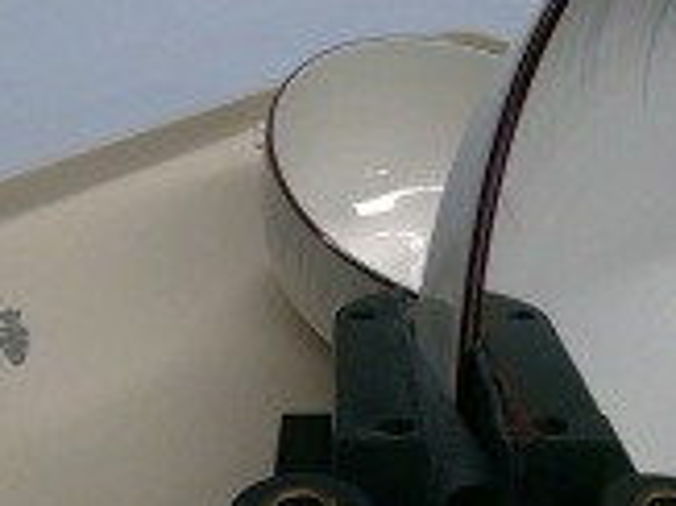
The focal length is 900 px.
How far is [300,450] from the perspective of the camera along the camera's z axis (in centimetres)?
9.0

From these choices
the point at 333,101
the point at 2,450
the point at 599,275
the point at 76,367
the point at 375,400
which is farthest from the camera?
the point at 333,101

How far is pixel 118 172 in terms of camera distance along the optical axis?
0.306 m

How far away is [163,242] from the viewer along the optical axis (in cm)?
29.1

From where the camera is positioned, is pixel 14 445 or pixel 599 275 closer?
pixel 599 275

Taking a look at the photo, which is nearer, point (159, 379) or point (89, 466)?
point (89, 466)

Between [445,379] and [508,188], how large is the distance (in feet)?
0.229

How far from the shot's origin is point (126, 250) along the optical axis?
0.938 feet

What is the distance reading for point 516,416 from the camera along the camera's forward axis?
8.3 centimetres

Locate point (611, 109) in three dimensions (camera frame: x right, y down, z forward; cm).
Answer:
(5.2, -2.7, 17.2)

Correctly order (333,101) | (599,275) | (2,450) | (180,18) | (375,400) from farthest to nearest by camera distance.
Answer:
(180,18)
(333,101)
(2,450)
(599,275)
(375,400)

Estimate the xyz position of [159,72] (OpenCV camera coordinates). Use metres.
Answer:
(-0.069, -0.069, 0.356)

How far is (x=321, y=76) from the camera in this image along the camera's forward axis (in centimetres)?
26.7

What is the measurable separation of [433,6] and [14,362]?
0.904 feet

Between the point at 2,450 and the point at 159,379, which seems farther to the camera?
the point at 159,379

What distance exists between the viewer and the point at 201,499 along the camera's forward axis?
0.761 ft

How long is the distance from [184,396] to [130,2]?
0.654 ft

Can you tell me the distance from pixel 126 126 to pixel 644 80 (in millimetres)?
206

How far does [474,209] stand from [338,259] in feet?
0.364

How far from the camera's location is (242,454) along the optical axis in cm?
24.4

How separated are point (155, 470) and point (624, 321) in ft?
0.417

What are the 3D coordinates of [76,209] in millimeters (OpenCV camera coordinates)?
(-84, -14, 293)

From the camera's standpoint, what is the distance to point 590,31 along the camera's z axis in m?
0.162
